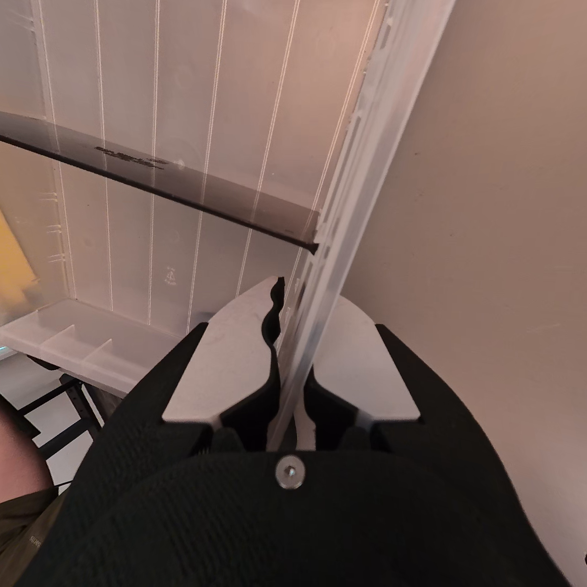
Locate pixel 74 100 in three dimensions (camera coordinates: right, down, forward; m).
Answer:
(-0.136, -0.120, 0.160)

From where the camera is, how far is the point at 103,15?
0.457 feet

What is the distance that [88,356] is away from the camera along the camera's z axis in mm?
189

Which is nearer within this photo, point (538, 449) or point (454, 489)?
point (454, 489)

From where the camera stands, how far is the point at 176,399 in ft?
0.224

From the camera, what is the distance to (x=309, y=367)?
0.079 meters

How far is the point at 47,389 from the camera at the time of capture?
2.138m

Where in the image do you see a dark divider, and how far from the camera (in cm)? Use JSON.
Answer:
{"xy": [188, 192], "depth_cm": 11.2}

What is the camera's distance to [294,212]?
13.1cm

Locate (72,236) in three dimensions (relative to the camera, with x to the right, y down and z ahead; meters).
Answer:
(-0.169, -0.044, 0.196)

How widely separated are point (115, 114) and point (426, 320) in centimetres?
23.2

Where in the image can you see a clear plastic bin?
[369,156]

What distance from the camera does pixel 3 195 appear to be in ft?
0.556

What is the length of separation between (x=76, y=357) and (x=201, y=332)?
0.161 meters

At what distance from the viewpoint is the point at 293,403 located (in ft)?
0.289

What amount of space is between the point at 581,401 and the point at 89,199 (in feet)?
1.088

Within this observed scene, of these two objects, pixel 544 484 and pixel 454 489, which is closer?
pixel 454 489

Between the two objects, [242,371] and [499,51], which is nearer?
[242,371]

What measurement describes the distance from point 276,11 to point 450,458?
0.188m
